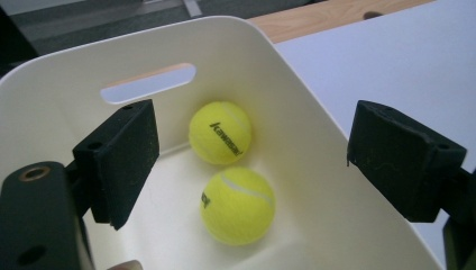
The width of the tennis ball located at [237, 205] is 6.4 cm.
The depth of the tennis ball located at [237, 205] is 20.2 cm.
